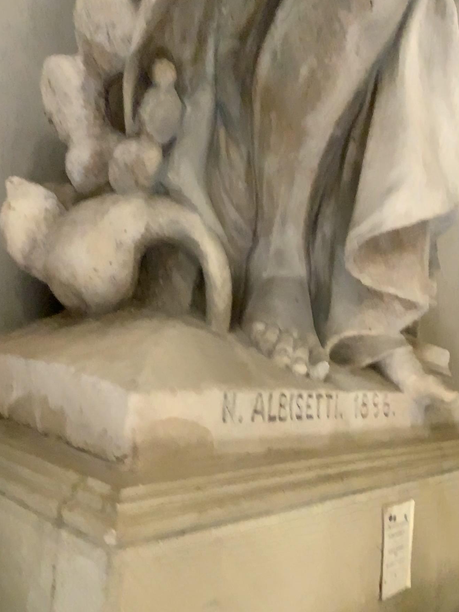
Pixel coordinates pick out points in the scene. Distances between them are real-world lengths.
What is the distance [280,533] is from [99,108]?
104 cm

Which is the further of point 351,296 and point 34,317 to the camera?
point 34,317

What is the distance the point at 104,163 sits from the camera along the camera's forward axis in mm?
1369

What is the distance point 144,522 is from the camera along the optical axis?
80 cm

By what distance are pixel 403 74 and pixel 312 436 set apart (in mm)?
792

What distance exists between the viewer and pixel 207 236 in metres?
1.35

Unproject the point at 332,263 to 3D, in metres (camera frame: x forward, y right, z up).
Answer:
(1.42, 0.26, 0.11)

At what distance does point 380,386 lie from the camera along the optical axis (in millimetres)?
1500

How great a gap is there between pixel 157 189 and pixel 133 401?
0.66 metres

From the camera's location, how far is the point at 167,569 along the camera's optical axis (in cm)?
82

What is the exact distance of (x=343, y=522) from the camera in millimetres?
1178

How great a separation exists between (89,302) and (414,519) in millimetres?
970

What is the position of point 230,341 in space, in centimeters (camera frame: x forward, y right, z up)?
(133, 0, -8)

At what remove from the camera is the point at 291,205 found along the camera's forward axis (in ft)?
4.63

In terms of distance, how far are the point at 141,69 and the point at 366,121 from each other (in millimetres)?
537

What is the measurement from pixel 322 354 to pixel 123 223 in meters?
0.57

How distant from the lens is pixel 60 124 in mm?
1394

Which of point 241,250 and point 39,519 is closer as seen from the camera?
point 39,519

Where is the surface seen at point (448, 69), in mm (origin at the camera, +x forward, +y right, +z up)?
(1237, 478, 518)

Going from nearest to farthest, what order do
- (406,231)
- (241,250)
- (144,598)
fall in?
(144,598)
(406,231)
(241,250)

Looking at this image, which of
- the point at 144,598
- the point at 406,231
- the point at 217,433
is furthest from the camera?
the point at 406,231

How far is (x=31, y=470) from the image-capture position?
0.93m
